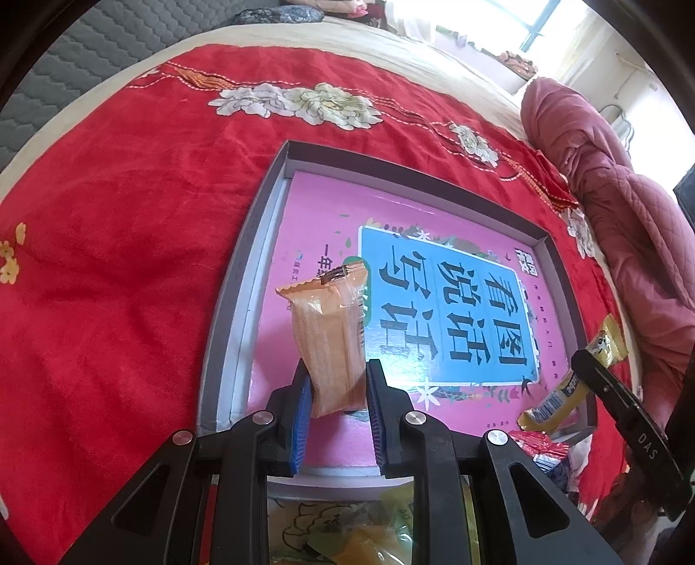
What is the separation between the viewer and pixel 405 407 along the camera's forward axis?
85 millimetres

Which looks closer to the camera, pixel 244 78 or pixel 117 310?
pixel 117 310

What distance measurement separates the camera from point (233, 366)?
12.2 cm

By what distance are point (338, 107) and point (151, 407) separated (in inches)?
13.63

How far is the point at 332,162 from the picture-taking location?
200 mm

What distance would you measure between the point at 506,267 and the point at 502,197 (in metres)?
0.12

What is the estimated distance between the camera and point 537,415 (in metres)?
0.15

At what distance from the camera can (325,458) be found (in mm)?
119

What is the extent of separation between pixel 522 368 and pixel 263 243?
21.9 cm

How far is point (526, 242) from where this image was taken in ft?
0.84

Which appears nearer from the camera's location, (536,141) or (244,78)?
(244,78)

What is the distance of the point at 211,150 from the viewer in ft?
0.60

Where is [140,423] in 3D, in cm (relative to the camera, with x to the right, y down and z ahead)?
(-10.3, 6.4, 9.7)

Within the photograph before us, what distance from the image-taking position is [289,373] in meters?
0.13

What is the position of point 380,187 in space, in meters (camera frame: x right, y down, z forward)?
(0.034, -0.096, 0.219)

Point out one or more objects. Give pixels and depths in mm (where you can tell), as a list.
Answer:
- orange wafer packet (332,335): 103 mm
- red floral blanket (109,270)
- pink-and-blue book (443,313): 180 mm
- shallow grey tray (230,313): 124 mm

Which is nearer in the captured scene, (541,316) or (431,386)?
(431,386)

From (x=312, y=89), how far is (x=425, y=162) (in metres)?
0.19
